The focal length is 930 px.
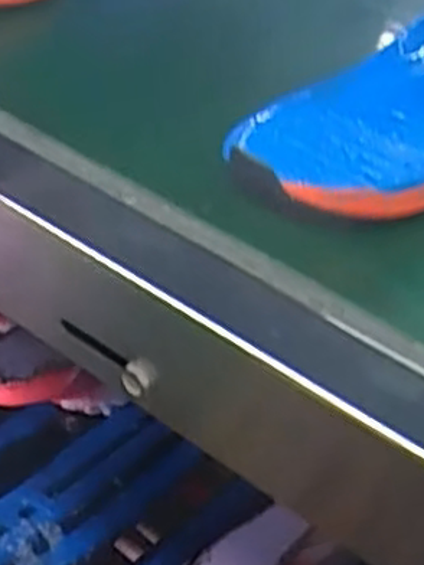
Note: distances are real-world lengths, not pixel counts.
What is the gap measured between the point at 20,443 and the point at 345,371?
57.1 centimetres

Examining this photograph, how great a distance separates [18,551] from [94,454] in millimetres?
122

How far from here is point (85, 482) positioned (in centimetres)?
82.7

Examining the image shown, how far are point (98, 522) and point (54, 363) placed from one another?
144 millimetres

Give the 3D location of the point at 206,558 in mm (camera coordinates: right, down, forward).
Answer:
(-5, 221, 726)

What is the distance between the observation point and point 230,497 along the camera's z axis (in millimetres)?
776

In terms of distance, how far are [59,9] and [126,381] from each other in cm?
29.7

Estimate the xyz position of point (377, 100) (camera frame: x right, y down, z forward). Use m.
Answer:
(0.085, -0.092, 0.482)

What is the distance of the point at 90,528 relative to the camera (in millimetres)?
789

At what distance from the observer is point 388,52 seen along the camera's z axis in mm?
500

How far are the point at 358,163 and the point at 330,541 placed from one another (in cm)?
36.7

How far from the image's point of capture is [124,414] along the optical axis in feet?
2.864

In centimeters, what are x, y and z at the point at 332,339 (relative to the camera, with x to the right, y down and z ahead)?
(4.8, 2.3, 36.9)

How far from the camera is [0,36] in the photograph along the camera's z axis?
0.614m

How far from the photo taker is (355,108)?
18.76 inches

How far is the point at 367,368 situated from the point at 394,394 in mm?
18

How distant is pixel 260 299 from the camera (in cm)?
38.5

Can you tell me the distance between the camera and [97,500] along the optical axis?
823 mm
